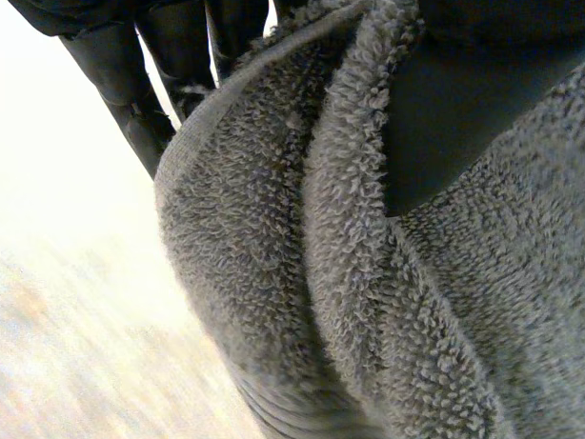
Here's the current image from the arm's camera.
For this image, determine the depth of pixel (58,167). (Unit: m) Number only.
0.474
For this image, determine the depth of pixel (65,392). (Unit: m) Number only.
0.429
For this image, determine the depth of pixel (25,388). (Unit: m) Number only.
0.418
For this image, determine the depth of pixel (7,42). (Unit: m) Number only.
0.481
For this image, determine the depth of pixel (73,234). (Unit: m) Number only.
0.464
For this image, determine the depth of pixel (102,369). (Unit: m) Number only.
0.444
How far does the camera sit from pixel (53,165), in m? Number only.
0.473
